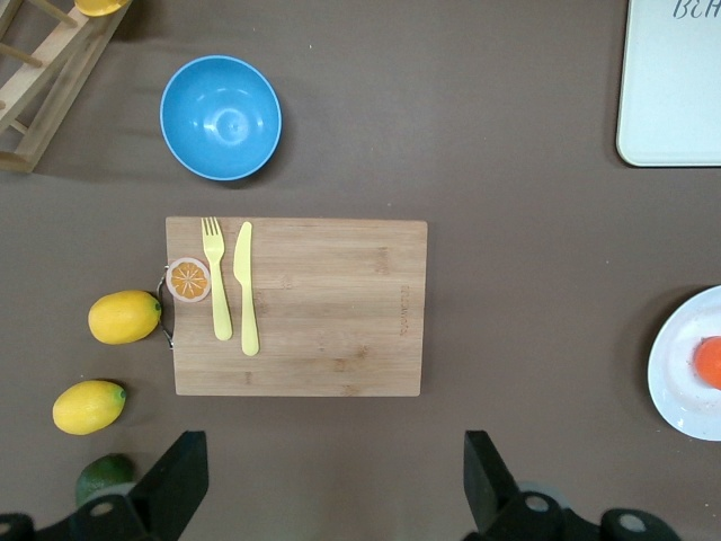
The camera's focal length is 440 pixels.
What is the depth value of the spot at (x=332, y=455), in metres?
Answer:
0.618
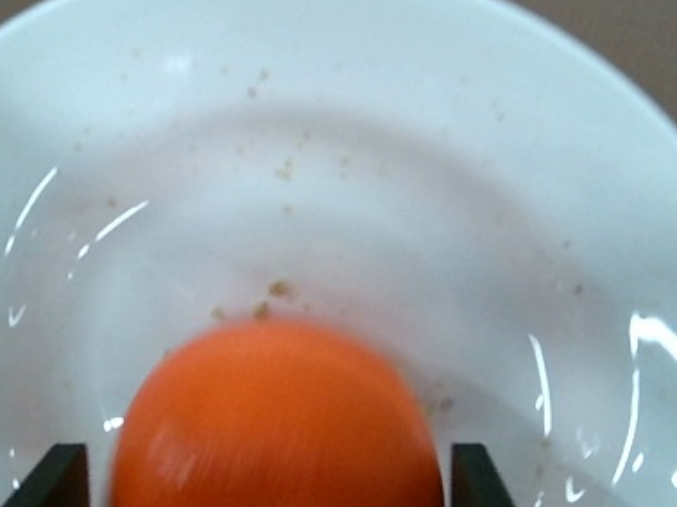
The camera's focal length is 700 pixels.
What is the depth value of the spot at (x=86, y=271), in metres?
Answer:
0.186
